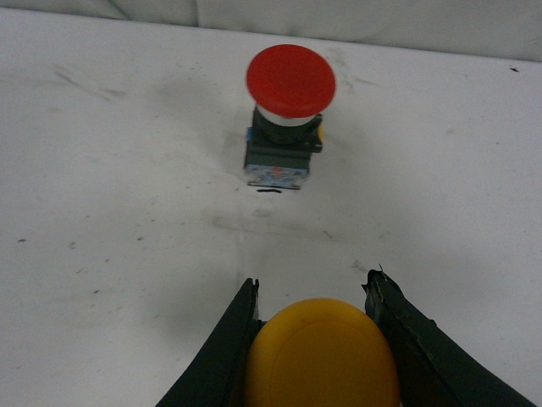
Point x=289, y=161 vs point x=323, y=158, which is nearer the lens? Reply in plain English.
Between point x=289, y=161 and point x=323, y=158, the one closer to the camera is point x=289, y=161.
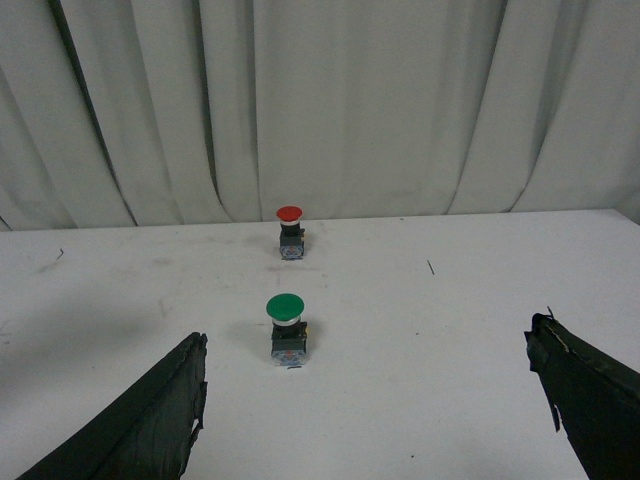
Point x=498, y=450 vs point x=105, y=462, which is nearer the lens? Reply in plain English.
Between point x=498, y=450 and point x=105, y=462, the one closer to the camera is point x=105, y=462.
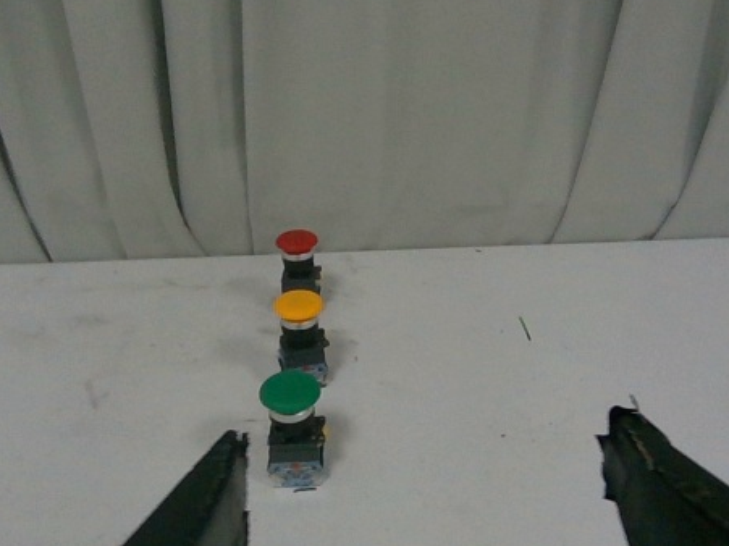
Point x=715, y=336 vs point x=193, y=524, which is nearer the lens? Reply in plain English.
Between point x=715, y=336 and point x=193, y=524, the one closer to the camera is point x=193, y=524.
